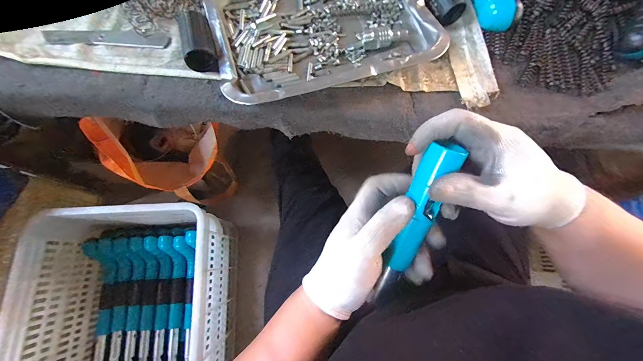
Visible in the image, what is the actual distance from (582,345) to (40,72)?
58.5 cm

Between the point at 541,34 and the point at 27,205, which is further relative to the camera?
the point at 27,205

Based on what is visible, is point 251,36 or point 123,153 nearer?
point 251,36

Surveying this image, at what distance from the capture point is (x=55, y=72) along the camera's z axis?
0.314m

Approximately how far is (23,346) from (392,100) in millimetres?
792

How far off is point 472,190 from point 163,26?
0.386 m

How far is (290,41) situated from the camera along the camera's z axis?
32.9 cm

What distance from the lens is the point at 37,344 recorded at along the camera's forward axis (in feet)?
1.777

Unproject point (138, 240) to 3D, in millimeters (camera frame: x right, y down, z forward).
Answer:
(-459, 151, 678)

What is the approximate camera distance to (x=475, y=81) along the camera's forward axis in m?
0.315

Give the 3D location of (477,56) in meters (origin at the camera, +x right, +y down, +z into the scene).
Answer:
(0.186, -0.149, 0.324)

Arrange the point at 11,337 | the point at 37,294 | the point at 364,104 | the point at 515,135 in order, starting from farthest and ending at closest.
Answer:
1. the point at 37,294
2. the point at 11,337
3. the point at 364,104
4. the point at 515,135

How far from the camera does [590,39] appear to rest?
0.333m

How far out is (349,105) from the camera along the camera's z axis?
312 millimetres

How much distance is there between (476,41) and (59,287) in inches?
35.79

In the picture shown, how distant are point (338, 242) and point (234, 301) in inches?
25.85

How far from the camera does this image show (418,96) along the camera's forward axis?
314mm

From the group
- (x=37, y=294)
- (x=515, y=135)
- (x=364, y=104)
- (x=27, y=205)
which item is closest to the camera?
(x=515, y=135)

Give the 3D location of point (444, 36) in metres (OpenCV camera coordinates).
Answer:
(0.133, -0.156, 0.293)

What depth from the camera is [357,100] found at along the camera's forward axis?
30.9 centimetres

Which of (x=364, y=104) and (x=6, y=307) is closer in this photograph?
(x=364, y=104)

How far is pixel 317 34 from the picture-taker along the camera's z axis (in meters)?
0.332

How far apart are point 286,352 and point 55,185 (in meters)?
0.781
